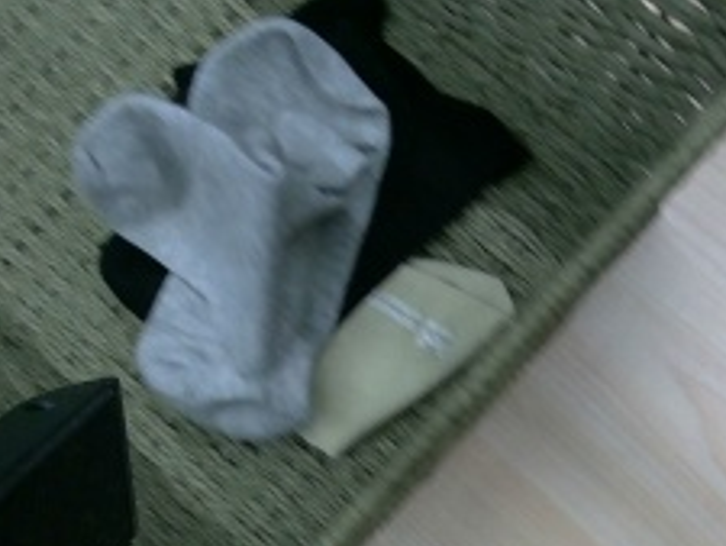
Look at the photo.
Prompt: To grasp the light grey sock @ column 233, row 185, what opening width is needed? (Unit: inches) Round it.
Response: 4 inches

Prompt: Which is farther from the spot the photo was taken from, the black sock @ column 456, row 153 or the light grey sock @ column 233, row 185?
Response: the black sock

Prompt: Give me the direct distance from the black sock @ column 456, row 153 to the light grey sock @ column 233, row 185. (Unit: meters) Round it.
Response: 0.09 meters

